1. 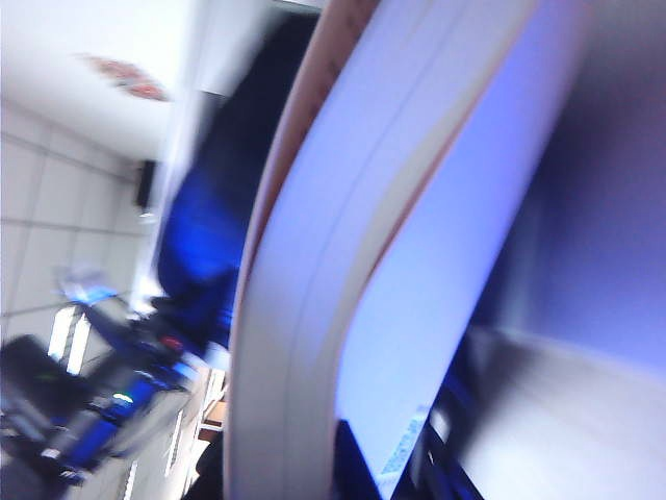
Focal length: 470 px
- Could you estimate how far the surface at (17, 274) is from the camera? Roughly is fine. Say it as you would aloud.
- two hundred ninety-three centimetres
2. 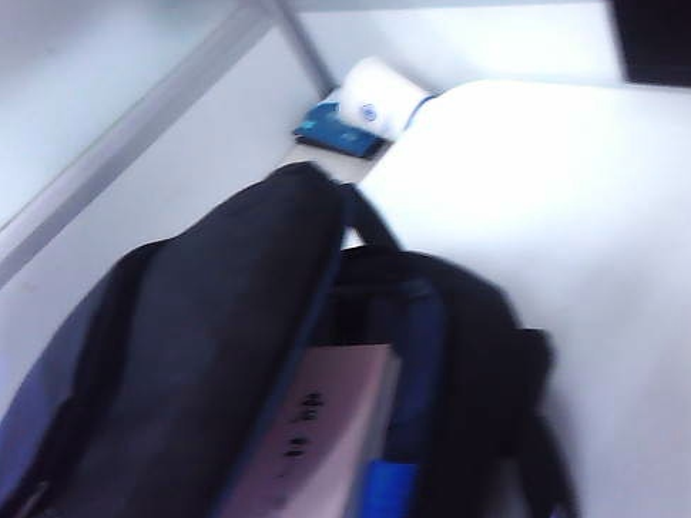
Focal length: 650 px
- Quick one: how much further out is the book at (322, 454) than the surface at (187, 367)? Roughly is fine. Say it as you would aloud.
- five centimetres
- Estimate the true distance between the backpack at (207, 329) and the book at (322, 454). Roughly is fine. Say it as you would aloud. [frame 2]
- ten centimetres
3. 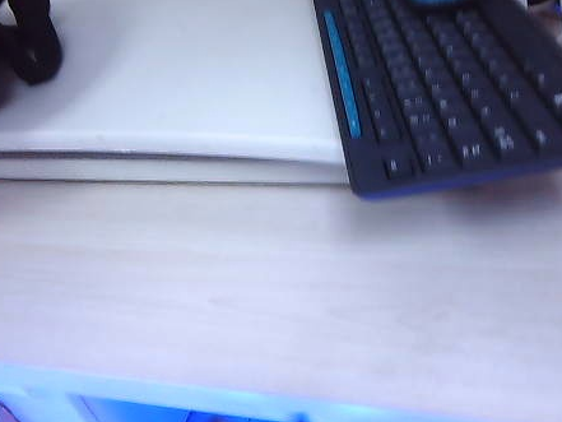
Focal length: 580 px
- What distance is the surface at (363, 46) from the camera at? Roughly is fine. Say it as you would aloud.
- forty-one centimetres
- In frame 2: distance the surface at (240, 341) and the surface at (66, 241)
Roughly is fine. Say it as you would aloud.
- forty-three centimetres
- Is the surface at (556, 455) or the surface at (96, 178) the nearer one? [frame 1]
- the surface at (556, 455)
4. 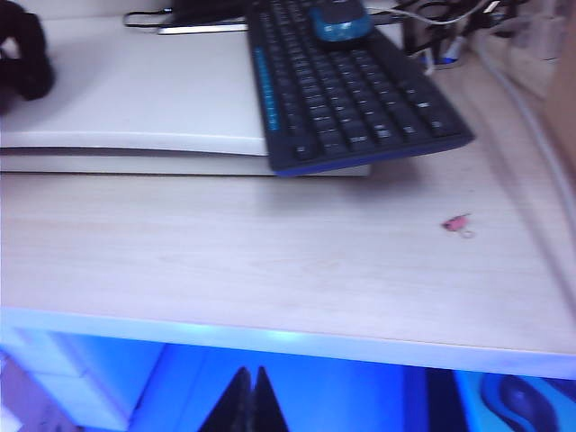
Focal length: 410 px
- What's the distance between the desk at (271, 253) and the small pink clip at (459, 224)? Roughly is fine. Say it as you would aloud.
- fifteen centimetres
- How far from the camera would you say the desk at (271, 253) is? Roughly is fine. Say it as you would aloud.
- thirty-two centimetres
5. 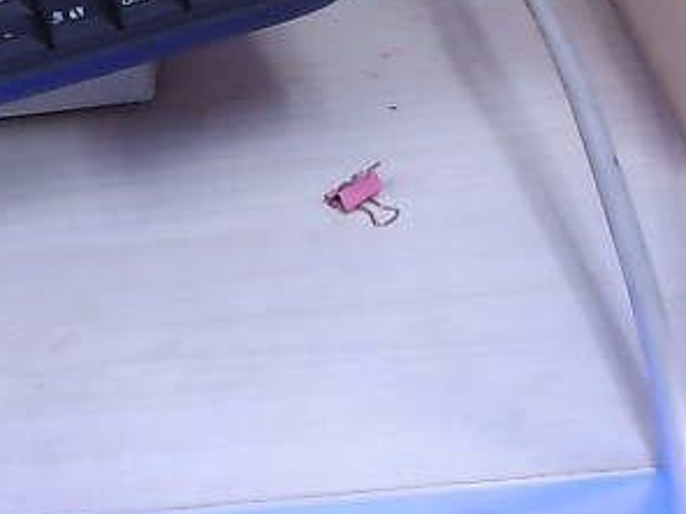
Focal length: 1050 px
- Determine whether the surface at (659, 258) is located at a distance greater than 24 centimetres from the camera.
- yes
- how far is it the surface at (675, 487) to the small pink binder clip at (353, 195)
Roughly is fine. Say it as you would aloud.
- thirteen centimetres
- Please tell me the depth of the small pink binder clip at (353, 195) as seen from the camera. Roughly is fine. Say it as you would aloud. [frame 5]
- thirty-three centimetres
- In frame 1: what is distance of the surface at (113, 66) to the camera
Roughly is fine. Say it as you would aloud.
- one hundred sixty-seven centimetres
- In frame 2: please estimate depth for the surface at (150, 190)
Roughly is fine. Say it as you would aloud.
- seventy centimetres
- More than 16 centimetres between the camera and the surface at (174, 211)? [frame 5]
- yes
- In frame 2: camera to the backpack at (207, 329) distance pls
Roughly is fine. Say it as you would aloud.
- thirty-two centimetres
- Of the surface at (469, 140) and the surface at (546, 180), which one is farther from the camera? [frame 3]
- the surface at (546, 180)
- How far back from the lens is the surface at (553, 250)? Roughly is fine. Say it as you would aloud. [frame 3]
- thirty-three centimetres
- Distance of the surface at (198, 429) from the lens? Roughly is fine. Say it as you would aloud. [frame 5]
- twenty-seven centimetres
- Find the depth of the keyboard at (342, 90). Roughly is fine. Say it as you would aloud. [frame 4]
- thirty-five centimetres
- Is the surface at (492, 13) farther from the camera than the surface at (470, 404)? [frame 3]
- yes
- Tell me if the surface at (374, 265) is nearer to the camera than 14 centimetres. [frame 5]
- no
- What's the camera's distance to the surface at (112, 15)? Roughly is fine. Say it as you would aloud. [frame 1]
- one hundred twenty-seven centimetres
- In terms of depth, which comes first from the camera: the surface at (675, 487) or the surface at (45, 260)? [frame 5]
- the surface at (675, 487)
